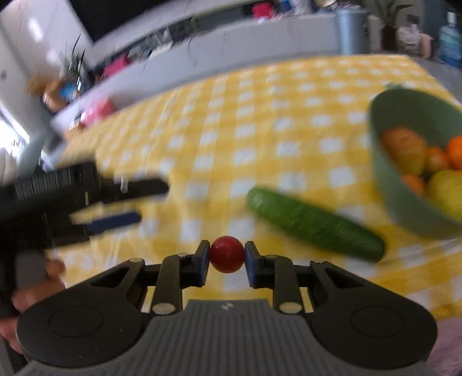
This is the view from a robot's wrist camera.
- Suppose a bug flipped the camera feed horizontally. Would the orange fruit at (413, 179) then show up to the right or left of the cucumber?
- left
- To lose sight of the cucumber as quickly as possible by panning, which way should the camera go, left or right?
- left
